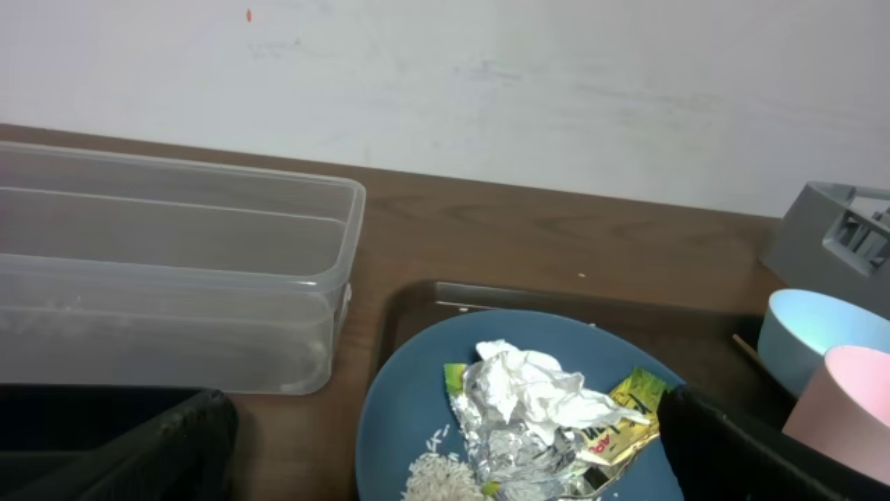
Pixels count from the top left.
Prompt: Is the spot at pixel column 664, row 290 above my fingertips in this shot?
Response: Yes.

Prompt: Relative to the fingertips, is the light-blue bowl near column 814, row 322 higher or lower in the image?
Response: The light-blue bowl near column 814, row 322 is higher in the image.

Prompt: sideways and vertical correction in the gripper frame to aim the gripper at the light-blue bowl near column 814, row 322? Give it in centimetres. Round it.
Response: To line the gripper up with the light-blue bowl near column 814, row 322 in its own frame, it should move 32 centimetres to the right and 15 centimetres down.

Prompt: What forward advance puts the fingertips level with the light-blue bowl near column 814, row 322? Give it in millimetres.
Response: The forward distance from the fingertips along the gripper's pointing direction to the light-blue bowl near column 814, row 322 is 249 millimetres.

